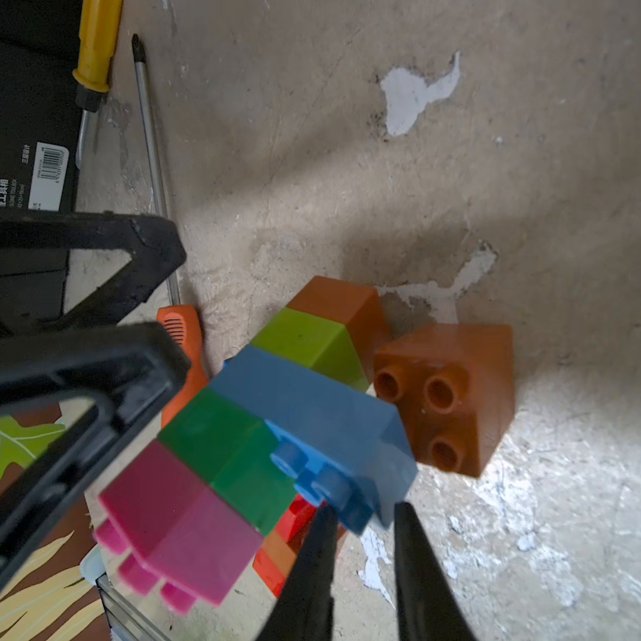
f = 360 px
Prompt: In a horizontally flipped print of this photo, which half, right or left, should you tell a friend to check for the orange-brown brick at (444, 370)?
Response: Left

Prompt: If the orange-brown brick at (444, 370) were packed so it is in the same image column as the long blue brick at (344, 448), would that mean pushing it right?
Response: No

Prompt: To carry something from the pink brick at (191, 539) over to the long blue brick at (344, 448), which direction in the camera image does the arm travel, left or right?
Response: Right

